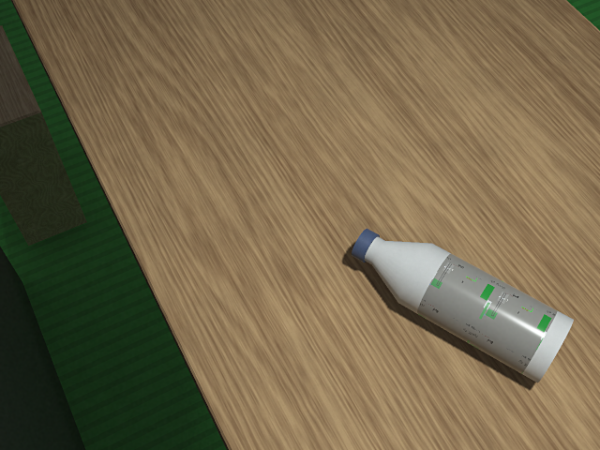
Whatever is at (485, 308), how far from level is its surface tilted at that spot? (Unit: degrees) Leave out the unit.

26

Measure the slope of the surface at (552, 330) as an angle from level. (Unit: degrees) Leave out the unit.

3

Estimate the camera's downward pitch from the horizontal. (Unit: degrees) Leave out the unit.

56

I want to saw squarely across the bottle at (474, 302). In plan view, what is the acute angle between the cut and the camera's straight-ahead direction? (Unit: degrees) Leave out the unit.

34

